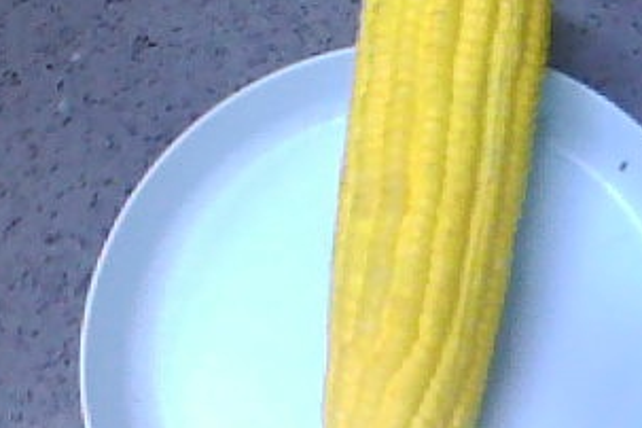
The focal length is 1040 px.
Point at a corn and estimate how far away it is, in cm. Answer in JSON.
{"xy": [454, 28], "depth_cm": 27.1}
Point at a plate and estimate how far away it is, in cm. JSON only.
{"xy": [615, 376], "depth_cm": 30.1}
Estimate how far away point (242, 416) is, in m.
0.308
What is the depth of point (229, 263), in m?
0.321
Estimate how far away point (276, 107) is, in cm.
32.1
